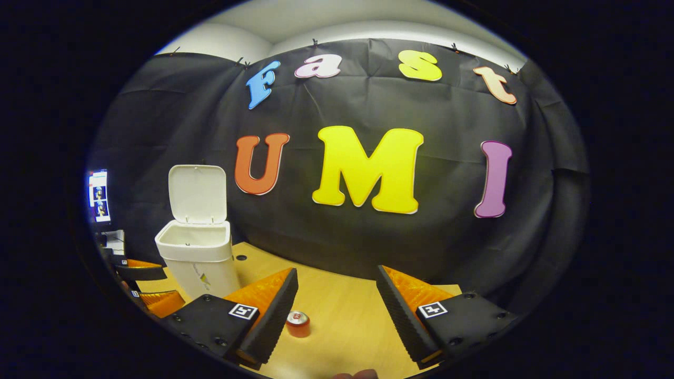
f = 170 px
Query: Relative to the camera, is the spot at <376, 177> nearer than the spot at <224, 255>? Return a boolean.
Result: False
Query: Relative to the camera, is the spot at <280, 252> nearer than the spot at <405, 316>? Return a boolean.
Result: False
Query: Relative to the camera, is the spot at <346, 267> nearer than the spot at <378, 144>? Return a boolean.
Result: False
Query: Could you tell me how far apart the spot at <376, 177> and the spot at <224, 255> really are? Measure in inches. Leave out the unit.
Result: 19.3
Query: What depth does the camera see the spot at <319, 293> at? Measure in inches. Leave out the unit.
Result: 20.2
